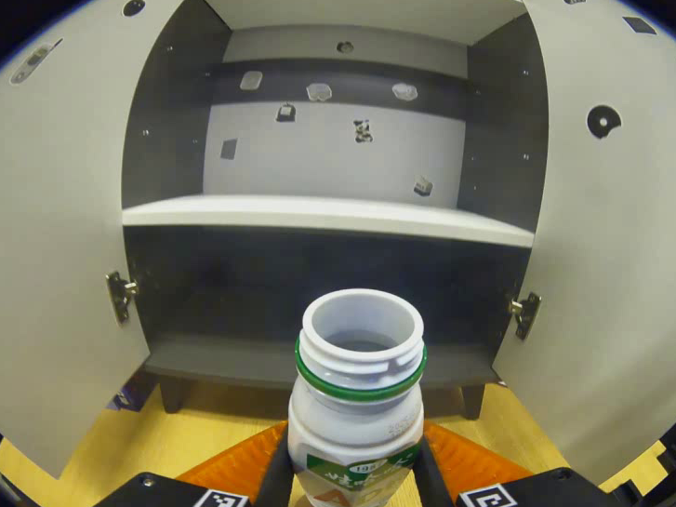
What's the distance to the spot at 284,383 from the camera position? (Unit: cm) Just the number. 29.1
I want to know how far the spot at 481,424 is from the spot at 264,92. (Unit: cm) Just the number. 74.7
Between the spot at 587,158 and the spot at 481,424, which is at greater depth? spot at 481,424
Which of the two, the spot at 544,224 or the spot at 581,359, is further from the camera? spot at 544,224
How far is the spot at 264,92 from me, looking through this camera? (Unit: cm) Just the number. 47.1
How far from the spot at 581,359 is the spot at 166,184? (Unit: cm) Just the number. 55.3
For this image, determine the depth of the spot at 166,184. (Unit: cm) Just the number. 37.4
